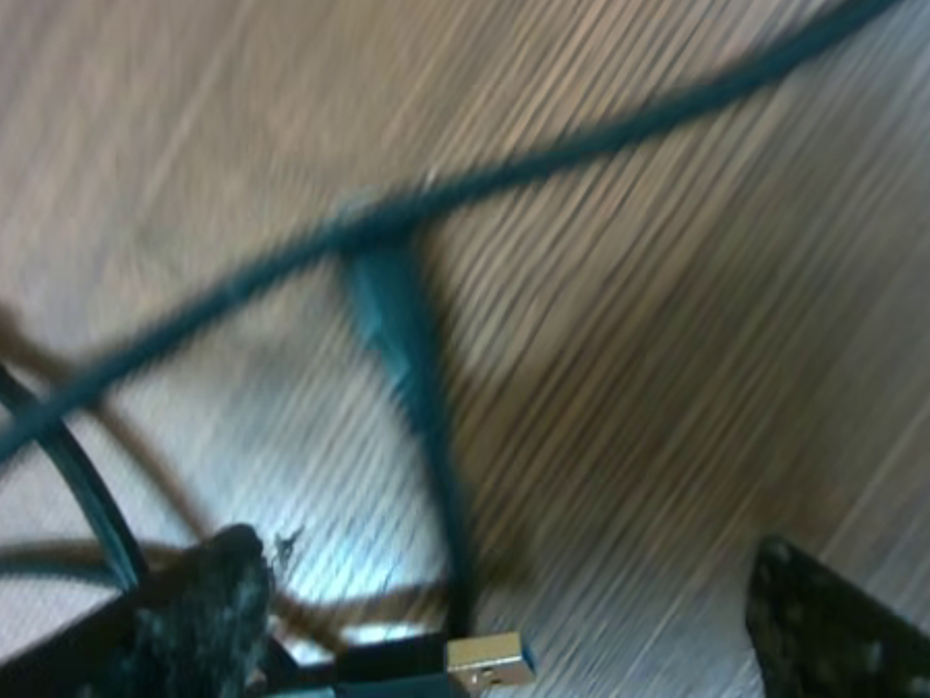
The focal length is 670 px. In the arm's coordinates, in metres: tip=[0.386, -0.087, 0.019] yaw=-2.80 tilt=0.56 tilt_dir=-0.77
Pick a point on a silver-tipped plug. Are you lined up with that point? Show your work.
Silver-tipped plug: at (496, 661)
Going straight down, the gripper lands at: (553, 516)
Error right in the picture ≈ -0.007 m
Error up in the picture ≈ -0.023 m
Picture right, in the arm's axes = (cos(yaw), sin(yaw)) = (cos(-2.80), sin(-2.80)) = (-0.942, -0.335)
Picture up, in the arm's axes = (-sin(yaw), cos(yaw)) = (0.335, -0.942)
Move = error right * picture right + error up * picture up = -0.007 * (-0.942, -0.335) + (-0.023) * (0.335, -0.942) = (-0.001, 0.024) m
Target = tip + move = (0.386, -0.087) + (-0.001, 0.024) = (0.385, -0.063) m
Distance to move = sqrt((-0.001)^2 + 0.024^2) = 0.024 m
Lined up (within 0.02 m)? 0.024 >= 0.02, so no
